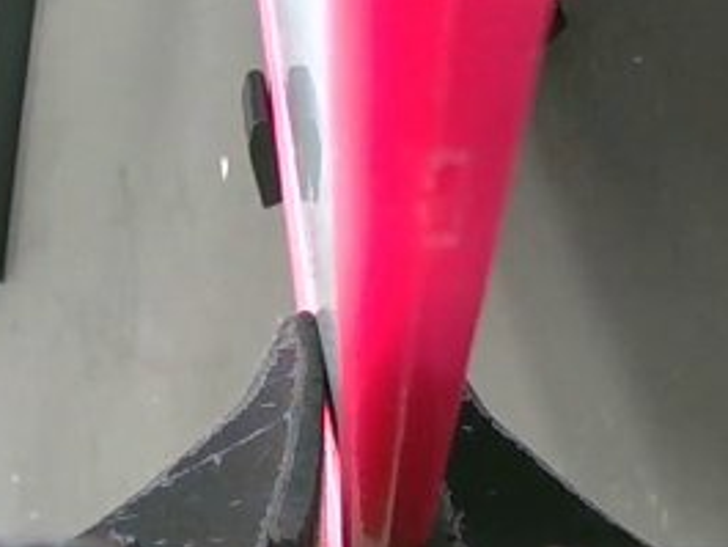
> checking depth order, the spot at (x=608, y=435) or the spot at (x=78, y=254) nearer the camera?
the spot at (x=608, y=435)
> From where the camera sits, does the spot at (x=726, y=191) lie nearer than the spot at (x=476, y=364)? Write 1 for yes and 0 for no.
1
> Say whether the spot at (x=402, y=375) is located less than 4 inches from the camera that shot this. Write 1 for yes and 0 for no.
1
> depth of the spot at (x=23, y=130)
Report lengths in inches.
16.4 inches
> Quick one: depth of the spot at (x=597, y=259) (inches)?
7.6 inches
